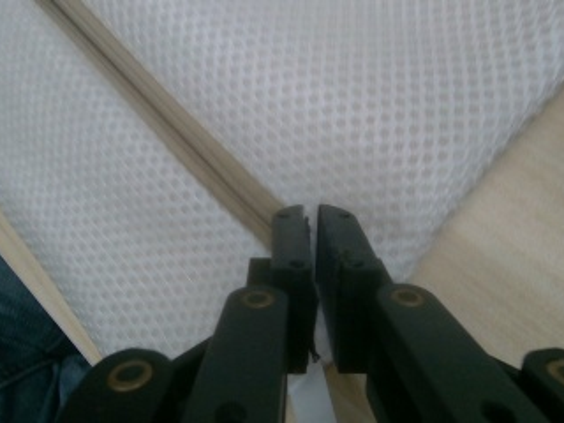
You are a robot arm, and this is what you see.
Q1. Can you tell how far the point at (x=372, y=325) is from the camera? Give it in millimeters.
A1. Somewhere near 69 mm.

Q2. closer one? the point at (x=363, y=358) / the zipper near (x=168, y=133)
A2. The point at (x=363, y=358) is in front.

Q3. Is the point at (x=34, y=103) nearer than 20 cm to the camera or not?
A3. yep

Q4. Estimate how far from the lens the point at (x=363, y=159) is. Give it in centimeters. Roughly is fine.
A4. The point at (x=363, y=159) sits about 11 cm away.

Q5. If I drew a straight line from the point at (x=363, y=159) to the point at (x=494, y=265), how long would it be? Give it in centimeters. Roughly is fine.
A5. Close to 5 cm.

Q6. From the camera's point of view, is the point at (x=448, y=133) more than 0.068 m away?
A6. yep

